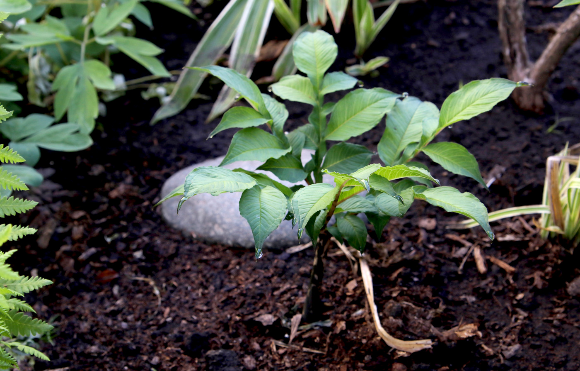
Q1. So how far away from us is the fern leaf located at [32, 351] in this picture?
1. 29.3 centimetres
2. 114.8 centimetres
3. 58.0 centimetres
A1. 3

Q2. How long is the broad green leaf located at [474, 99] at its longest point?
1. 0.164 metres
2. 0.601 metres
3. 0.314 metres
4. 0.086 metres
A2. 4

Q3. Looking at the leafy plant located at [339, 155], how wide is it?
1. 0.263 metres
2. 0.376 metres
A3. 2

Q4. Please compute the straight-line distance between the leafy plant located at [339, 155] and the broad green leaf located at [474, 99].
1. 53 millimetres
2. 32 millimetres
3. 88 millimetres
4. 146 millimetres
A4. 4

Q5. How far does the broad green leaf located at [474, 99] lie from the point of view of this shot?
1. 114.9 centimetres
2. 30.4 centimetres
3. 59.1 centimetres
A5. 3

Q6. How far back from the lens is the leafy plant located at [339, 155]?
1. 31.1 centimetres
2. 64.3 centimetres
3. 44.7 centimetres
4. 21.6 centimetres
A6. 2

